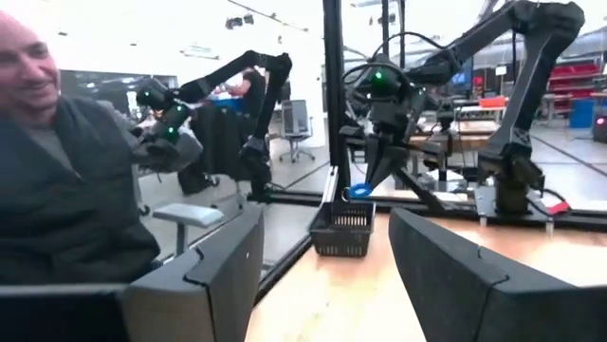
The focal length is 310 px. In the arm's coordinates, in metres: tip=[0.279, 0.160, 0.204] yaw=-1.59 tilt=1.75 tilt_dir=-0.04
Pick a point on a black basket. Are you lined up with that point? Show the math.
Black basket: at (346, 233)
Spot straight below the gripper: below the picture
Gap right in the picture ≈ 0.053 m
Gap up in the picture ≈ 0.377 m
Picture right, in the arm's axes = (cos(yaw), sin(yaw)) = (cos(-1.59), sin(-1.59)) = (-0.019, -1.000)
Picture up, in the arm's axes = (-sin(yaw), cos(yaw)) = (1.000, -0.019)
Move = gap right × picture right + gap up × picture up = 0.053 × (-0.019, -1.000) + 0.377 × (1.000, -0.019) = (0.376, -0.060) m
Target = tip + move = (0.279, 0.160) + (0.376, -0.060) = (0.655, 0.100) m
Length of the move = √(0.376² + (-0.060)²) = 0.381 m
Lined up (within 0.02 m)? 0.381 ≥ 0.02, so no
